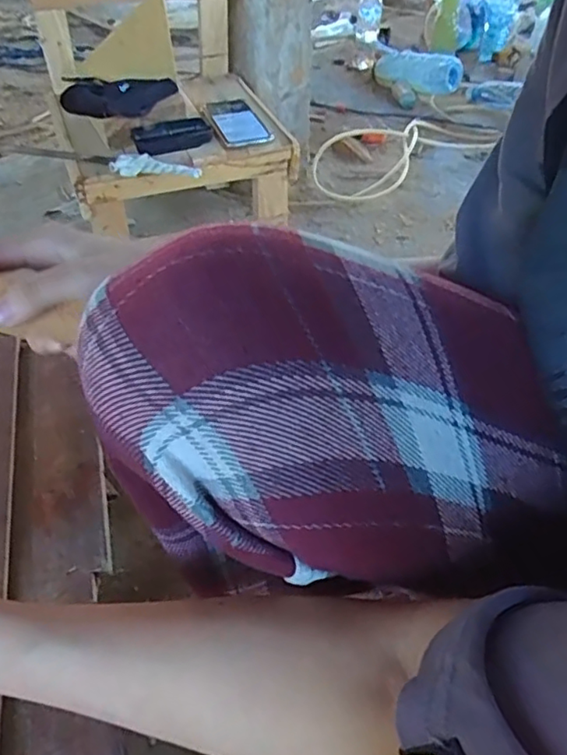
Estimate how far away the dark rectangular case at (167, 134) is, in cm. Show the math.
Edges: (134, 143), (212, 129)
Physical span ≈ 11.0 cm
Span in the image = √((212 - 134)² + (143 - 129)²) = 79 px
Focal length ≈ 590 px
Distance from the camera = focal length × physical span / span in the image = 590 × 11.0 / 79 = 82.2 cm
